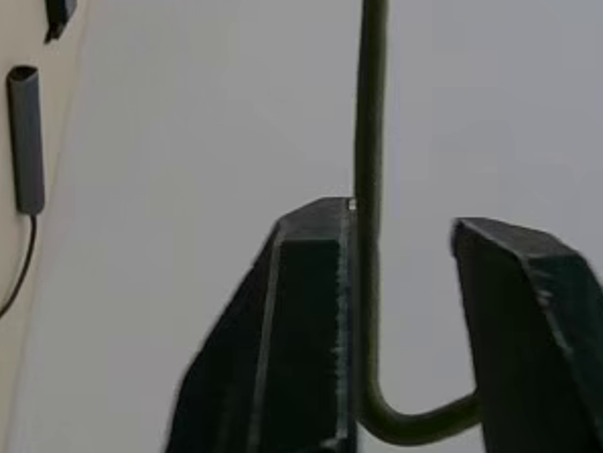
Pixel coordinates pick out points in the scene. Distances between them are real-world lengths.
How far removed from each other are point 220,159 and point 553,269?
51.9cm

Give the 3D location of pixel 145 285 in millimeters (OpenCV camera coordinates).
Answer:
(-109, 41, 584)

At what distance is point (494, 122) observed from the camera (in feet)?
1.80

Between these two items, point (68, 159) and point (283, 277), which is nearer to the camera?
point (283, 277)

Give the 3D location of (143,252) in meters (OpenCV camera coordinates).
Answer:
(-0.111, 0.018, 0.585)

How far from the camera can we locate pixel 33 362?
58.5 centimetres

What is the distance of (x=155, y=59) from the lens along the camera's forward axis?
23.42 inches

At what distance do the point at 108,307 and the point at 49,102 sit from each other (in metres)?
0.15

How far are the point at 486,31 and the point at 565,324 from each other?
52.2 cm

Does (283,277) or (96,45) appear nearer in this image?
(283,277)

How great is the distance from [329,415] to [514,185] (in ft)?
1.65

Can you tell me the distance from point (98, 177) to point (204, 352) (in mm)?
541

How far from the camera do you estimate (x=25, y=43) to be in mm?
520

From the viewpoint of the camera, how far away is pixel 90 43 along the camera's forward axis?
60.1 centimetres

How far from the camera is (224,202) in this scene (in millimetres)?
582

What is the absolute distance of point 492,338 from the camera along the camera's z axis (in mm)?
83

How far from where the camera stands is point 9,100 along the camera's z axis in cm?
50.2

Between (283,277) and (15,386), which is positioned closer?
(283,277)

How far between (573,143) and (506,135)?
46 millimetres

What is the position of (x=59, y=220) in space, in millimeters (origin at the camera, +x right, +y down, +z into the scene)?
(-172, -5, 590)

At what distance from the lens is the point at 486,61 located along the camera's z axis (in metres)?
0.56
